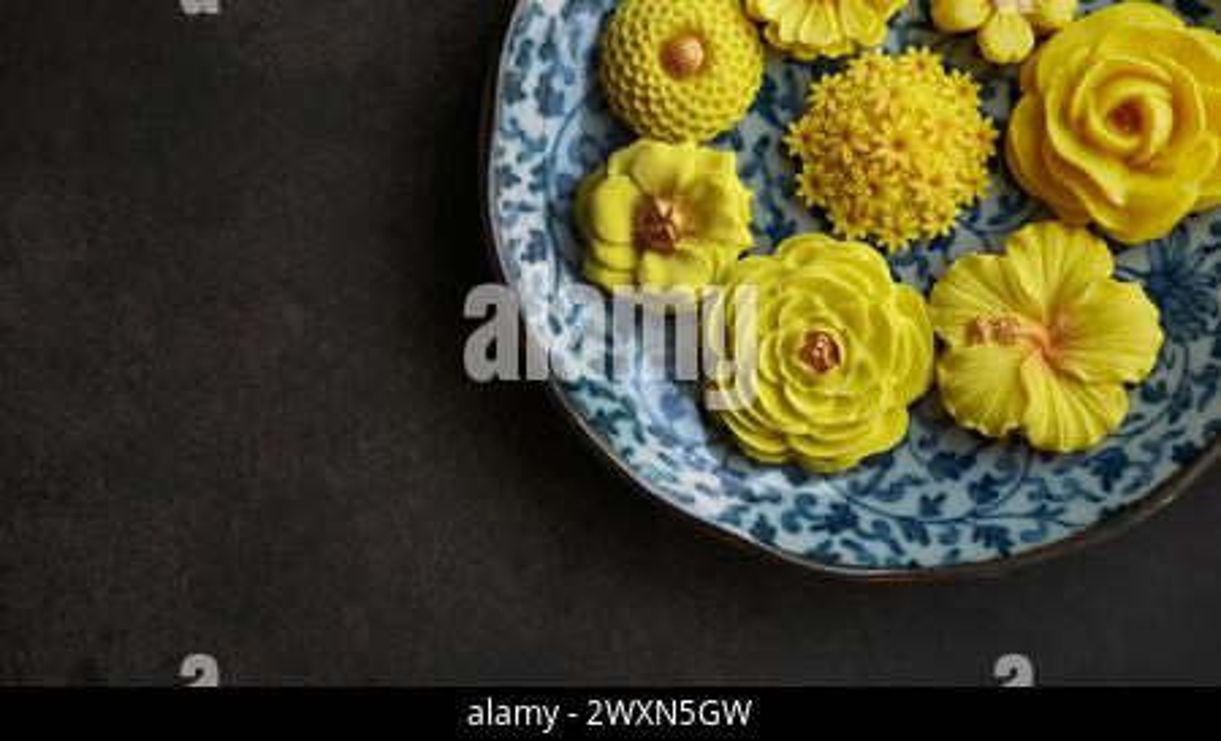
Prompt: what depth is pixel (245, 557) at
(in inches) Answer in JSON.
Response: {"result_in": 18.0}

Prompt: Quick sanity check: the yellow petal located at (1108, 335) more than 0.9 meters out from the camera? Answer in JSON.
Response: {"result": false}

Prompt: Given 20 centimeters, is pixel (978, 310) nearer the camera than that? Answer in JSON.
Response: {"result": false}

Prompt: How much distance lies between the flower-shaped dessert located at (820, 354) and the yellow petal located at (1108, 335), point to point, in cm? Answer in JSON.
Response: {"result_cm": 5.9}

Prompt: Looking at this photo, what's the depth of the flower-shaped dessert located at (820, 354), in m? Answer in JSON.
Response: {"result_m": 0.416}

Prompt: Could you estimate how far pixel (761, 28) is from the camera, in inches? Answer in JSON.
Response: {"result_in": 16.8}

